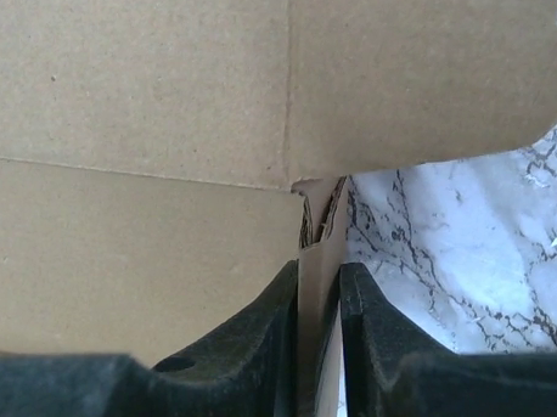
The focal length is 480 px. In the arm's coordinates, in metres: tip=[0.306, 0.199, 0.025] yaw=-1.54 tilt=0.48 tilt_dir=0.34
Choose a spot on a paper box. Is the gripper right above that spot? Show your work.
Paper box: pixel (163, 74)
Going straight down, the gripper lands at: (328, 253)
Gap right in the image ~ -0.027 m
Gap up in the image ~ 0.063 m
Image right, in the arm's axes = (cos(yaw), sin(yaw)) = (cos(-1.54), sin(-1.54)) = (0.031, -1.000)
Image up, in the arm's axes = (-sin(yaw), cos(yaw)) = (1.000, 0.031)
Move = gap right * image right + gap up * image up = -0.027 * (0.031, -1.000) + 0.063 * (1.000, 0.031) = (0.062, 0.029) m
New position = tip + move = (0.306, 0.199) + (0.062, 0.029) = (0.368, 0.228) m
Length of the move = sqrt(0.062**2 + 0.029**2) = 0.068 m
Lined up (within 0.02 m)? 0.068 >= 0.02, so no
